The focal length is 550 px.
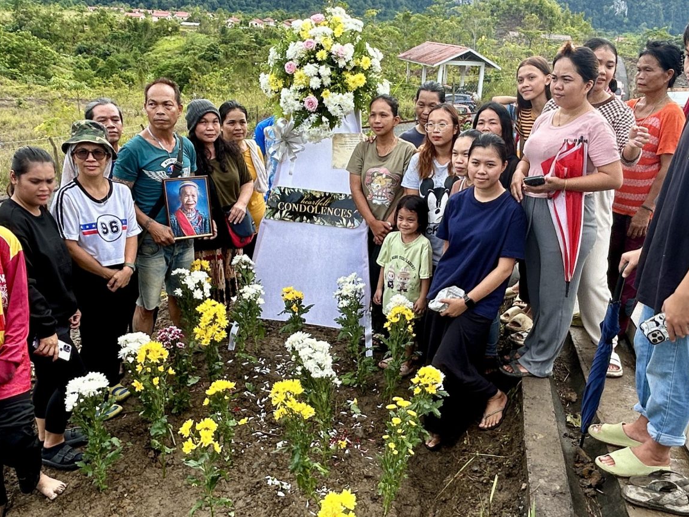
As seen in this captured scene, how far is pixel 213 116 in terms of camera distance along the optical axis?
4.18 m

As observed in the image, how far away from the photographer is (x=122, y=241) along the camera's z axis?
358 centimetres

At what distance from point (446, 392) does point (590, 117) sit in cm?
172

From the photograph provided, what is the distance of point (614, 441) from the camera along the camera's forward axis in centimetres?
282

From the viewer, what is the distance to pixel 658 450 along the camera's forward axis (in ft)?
8.34

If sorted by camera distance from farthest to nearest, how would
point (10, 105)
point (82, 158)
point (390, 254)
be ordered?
point (10, 105)
point (390, 254)
point (82, 158)

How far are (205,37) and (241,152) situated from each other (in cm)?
3401

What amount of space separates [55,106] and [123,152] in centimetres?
2043

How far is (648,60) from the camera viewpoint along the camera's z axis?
3.55m

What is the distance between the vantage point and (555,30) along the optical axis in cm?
6025

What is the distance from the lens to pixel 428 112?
4611mm

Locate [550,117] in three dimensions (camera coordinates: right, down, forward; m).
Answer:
(1.24, -0.85, 3.35)

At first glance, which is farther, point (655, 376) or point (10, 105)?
point (10, 105)

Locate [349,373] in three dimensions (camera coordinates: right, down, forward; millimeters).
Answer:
(38, 818, 3915)

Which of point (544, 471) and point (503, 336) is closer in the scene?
point (544, 471)

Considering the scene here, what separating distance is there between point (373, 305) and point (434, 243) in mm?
756

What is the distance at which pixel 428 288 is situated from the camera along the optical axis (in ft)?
12.9

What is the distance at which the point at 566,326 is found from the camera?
11.3ft

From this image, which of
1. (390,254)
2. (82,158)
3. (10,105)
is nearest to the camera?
(82,158)

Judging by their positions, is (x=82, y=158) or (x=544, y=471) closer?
(x=544, y=471)

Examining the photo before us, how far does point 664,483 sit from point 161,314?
4309 mm

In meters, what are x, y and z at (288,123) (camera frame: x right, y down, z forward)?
(-0.47, -1.14, 4.63)

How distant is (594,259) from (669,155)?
2.64ft
